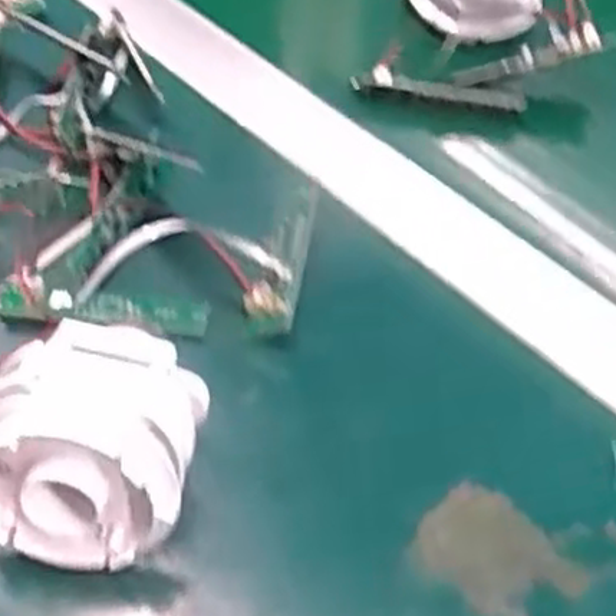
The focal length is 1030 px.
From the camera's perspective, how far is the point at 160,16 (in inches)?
21.59

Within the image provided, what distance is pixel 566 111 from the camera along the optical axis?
0.506m

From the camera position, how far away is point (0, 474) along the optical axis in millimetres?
343

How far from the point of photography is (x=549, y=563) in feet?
1.194

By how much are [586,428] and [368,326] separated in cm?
9.3

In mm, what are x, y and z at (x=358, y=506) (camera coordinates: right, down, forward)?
(18, 71, 379)

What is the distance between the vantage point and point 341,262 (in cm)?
43.5

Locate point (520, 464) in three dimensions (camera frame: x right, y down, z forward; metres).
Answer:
(0.078, 0.057, 0.383)

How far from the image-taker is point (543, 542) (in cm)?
36.9

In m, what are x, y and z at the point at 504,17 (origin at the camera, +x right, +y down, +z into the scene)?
(0.100, -0.147, 0.512)

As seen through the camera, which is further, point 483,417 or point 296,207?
point 296,207

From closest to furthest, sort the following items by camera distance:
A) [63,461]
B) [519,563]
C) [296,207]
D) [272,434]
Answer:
[63,461] < [519,563] < [272,434] < [296,207]

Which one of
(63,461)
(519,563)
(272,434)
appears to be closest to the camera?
(63,461)

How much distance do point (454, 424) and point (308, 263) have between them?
9.3cm

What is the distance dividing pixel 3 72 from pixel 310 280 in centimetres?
20.5

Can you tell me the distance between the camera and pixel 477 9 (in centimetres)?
50.9

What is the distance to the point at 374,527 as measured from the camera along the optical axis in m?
0.373

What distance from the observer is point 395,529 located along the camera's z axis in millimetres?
372

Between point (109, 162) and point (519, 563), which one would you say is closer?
point (519, 563)

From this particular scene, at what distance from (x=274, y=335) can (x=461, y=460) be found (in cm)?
8.9

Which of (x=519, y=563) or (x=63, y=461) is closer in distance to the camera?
(x=63, y=461)

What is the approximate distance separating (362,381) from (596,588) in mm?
113

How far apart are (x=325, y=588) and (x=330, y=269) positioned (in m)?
0.132
